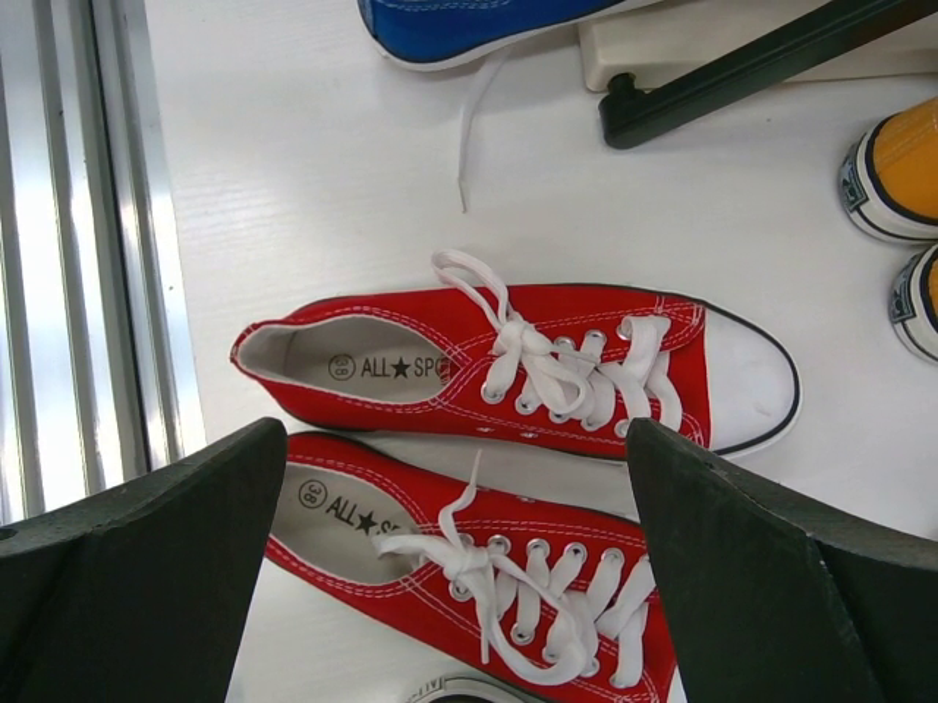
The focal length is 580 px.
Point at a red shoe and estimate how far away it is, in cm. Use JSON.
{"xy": [353, 372], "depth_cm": 27.7}
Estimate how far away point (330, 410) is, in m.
0.240
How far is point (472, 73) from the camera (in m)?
0.326
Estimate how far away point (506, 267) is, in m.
0.307
